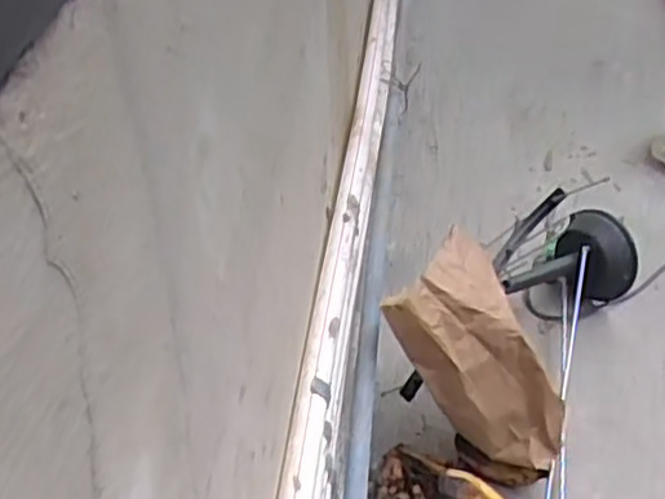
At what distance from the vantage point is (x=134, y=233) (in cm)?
22.4

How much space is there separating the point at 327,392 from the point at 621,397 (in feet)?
1.591

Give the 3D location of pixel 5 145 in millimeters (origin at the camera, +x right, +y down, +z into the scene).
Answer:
(-58, -19, 144)

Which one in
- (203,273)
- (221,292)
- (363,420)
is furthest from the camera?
(363,420)

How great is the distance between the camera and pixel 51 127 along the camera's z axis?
16.2cm

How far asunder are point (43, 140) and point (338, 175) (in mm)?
640

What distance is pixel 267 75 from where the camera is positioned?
17.81 inches

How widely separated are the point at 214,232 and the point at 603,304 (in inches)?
32.20

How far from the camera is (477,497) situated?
2.685ft

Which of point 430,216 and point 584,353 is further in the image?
point 430,216

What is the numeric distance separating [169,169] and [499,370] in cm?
59.7

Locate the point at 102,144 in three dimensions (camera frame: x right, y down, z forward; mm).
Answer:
(-55, -25, 194)

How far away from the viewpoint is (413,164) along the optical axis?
1.175 m

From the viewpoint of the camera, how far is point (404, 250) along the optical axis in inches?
43.96

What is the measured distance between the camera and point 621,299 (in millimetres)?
1052

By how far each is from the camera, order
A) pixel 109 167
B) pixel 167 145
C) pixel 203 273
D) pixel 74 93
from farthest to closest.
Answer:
pixel 203 273 → pixel 167 145 → pixel 109 167 → pixel 74 93

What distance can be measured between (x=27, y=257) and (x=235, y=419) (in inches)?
11.36

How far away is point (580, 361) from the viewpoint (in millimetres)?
1013

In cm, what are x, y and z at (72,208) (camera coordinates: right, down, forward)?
(-5.7, -0.9, 17.8)

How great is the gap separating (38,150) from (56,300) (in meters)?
0.034

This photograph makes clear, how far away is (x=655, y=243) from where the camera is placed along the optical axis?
1158 mm

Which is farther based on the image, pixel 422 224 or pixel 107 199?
pixel 422 224
